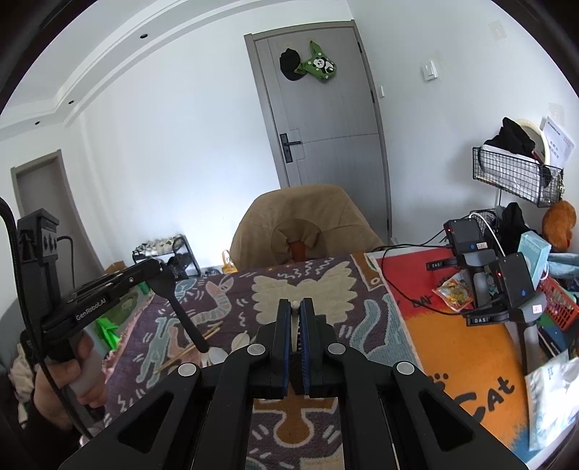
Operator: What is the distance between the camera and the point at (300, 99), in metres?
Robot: approximately 1.392 metres
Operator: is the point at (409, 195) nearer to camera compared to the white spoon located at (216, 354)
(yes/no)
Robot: no
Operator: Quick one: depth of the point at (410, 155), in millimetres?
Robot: approximately 1127 millimetres
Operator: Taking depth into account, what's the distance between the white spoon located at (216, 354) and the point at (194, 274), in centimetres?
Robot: approximately 190.1 centimetres
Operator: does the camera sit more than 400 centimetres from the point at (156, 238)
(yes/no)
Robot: no
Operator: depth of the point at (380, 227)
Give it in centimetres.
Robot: approximately 188.3 centimetres
